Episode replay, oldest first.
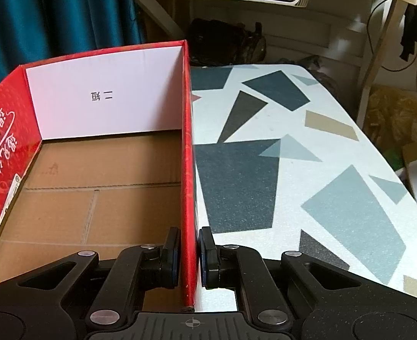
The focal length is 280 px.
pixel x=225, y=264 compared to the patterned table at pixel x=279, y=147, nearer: Pixel x=225, y=264.
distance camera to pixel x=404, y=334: 4 cm.
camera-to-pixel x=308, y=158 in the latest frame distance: 35 cm.
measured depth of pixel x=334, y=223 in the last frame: 27 cm.
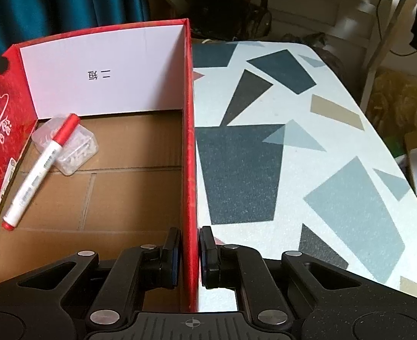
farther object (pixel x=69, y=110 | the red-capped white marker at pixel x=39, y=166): Pixel x=69, y=110.
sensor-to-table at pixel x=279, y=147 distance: 33 cm.
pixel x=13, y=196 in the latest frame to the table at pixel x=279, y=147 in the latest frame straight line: 32 cm.
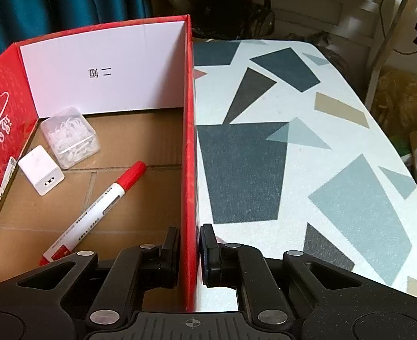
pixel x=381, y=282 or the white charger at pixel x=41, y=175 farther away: The white charger at pixel x=41, y=175.
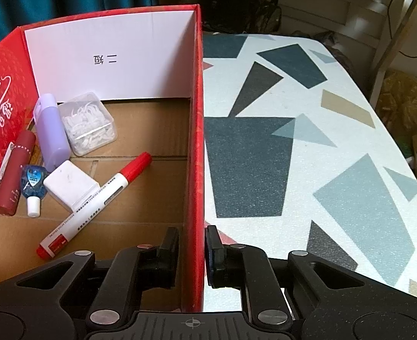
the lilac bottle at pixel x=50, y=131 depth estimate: 27 cm.
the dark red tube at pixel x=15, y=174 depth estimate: 25 cm.
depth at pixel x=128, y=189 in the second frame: 28 cm.
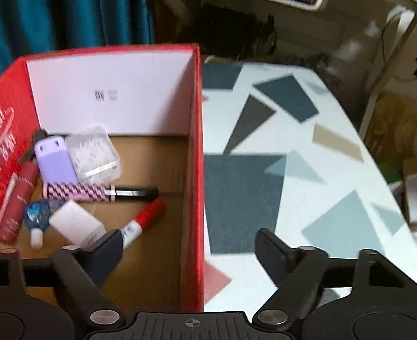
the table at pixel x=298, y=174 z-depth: 35 cm.
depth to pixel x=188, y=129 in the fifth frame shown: 35 cm.
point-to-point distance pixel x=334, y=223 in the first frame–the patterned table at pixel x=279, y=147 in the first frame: 13 cm.
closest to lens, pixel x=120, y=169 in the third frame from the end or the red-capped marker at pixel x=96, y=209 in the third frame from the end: The red-capped marker at pixel x=96, y=209 in the third frame from the end.
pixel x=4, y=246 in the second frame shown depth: 23 cm.
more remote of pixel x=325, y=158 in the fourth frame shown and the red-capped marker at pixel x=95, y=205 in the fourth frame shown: Pixel x=325, y=158 in the fourth frame shown.
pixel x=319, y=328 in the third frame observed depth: 5 cm.
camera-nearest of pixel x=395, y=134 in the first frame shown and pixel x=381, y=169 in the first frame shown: Pixel x=381, y=169 in the first frame shown.
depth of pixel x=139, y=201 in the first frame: 29 cm.
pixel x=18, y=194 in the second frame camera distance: 25 cm.
